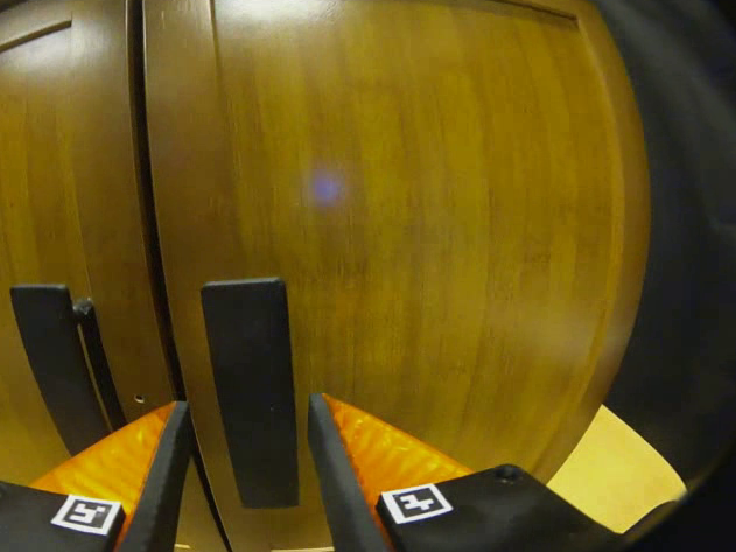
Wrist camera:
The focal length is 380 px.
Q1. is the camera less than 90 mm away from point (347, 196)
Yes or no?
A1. No

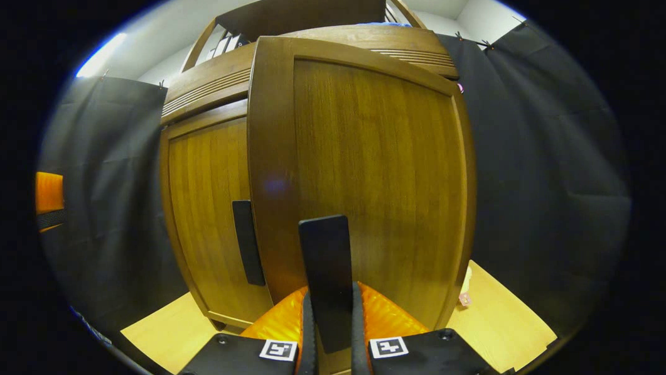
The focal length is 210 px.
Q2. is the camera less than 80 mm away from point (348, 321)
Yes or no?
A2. No

